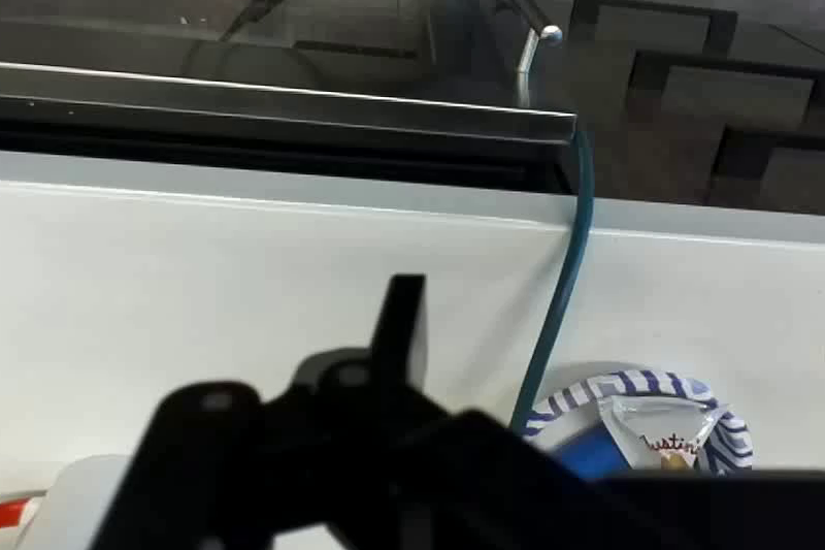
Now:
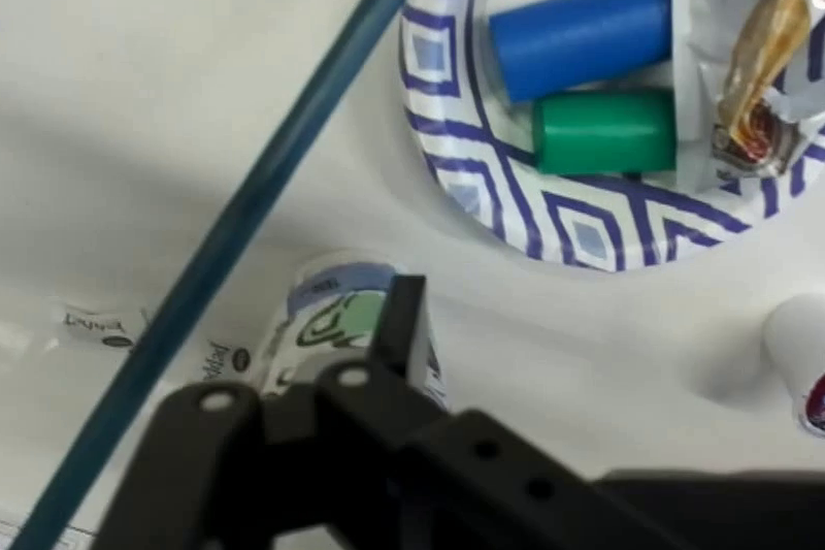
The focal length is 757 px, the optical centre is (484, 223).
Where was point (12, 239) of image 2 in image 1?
out of view
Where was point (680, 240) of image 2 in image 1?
hidden
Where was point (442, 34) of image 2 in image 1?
hidden
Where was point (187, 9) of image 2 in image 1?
hidden
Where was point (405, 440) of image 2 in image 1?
on the gripper
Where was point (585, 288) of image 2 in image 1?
out of view
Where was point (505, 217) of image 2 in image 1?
out of view
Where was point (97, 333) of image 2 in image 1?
out of view
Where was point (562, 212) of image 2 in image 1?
hidden
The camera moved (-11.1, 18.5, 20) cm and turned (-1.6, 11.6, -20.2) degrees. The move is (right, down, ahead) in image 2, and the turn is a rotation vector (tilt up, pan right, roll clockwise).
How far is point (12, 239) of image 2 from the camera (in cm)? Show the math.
In image 1: out of view, so can't triangulate
Estimated depth ~ 28.0 cm
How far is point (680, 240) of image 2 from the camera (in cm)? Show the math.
In image 1: hidden, so can't triangulate
Estimated depth ~ 26.7 cm
